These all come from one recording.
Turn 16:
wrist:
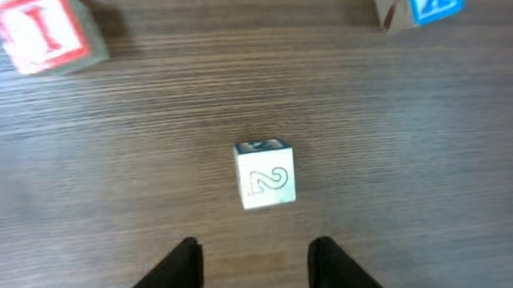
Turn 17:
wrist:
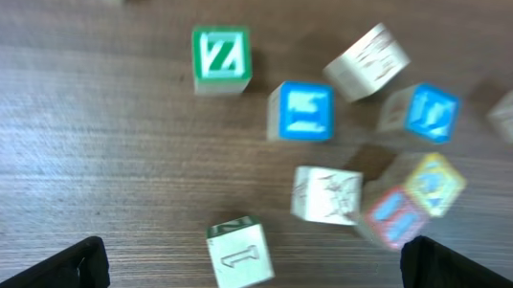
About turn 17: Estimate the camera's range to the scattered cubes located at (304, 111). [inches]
6.9 inches
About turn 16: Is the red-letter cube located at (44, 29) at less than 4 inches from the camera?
No
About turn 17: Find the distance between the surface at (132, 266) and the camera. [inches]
7.3 inches
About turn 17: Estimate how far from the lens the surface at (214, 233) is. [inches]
6.9 inches
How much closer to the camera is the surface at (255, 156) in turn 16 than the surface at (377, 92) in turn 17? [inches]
2.1 inches
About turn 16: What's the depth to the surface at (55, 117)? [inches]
6.8 inches
